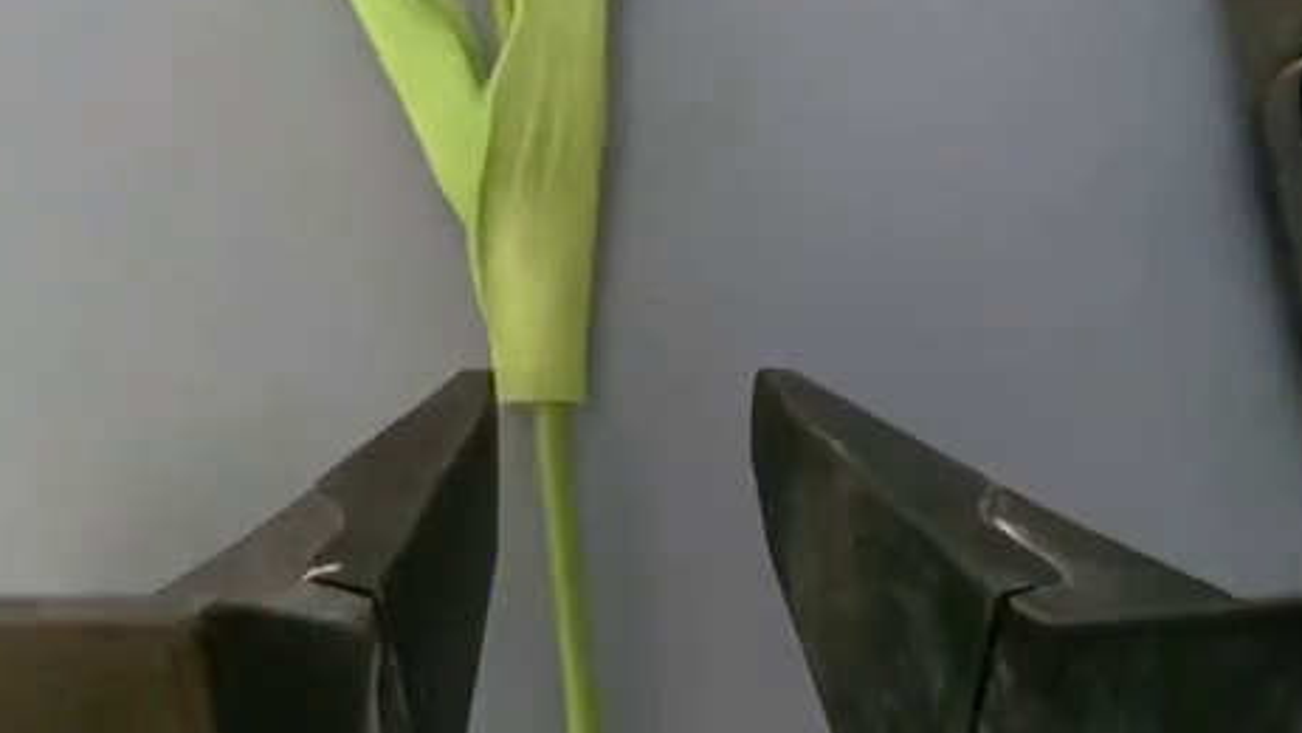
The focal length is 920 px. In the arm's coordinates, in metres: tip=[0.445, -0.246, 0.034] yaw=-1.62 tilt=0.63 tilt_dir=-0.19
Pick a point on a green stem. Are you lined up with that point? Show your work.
Green stem: at (553, 413)
Where the gripper would land if it went straight down: (592, 434)
Offset right in the image ≈ -0.006 m
Offset up in the image ≈ 0.003 m
Image right, in the arm's axes = (cos(yaw), sin(yaw)) = (cos(-1.62), sin(-1.62)) = (-0.049, -0.999)
Image up, in the arm's axes = (-sin(yaw), cos(yaw)) = (0.999, -0.049)
Move = offset right · image right + offset up · image up = -0.006 · (-0.049, -0.999) + 0.003 · (0.999, -0.049) = (0.003, 0.006) m
Goal = tip + move = (0.445, -0.246) + (0.003, 0.006) = (0.448, -0.240) m
Distance to move = √(0.003² + 0.006²) = 0.007 m
Lined up (within 0.02 m)? 0.007 < 0.02, so yes
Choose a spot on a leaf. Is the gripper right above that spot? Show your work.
Leaf: at (548, 88)
Where the gripper would land if it went straight down: (592, 434)
Offset right in the image ≈ -0.008 m
Offset up in the image ≈ 0.048 m
Image right, in the arm's axes = (cos(yaw), sin(yaw)) = (cos(-1.62), sin(-1.62)) = (-0.049, -0.999)
Image up, in the arm's axes = (-sin(yaw), cos(yaw)) = (0.999, -0.049)
Move = offset right · image right + offset up · image up = -0.008 · (-0.049, -0.999) + 0.048 · (0.999, -0.049) = (0.048, 0.006) m
Goal = tip + move = (0.445, -0.246) + (0.048, 0.006) = (0.493, -0.240) m
Distance to move = √(0.048² + 0.006²) = 0.048 m
Lined up (within 0.02 m)? 0.048 ≥ 0.02, so no
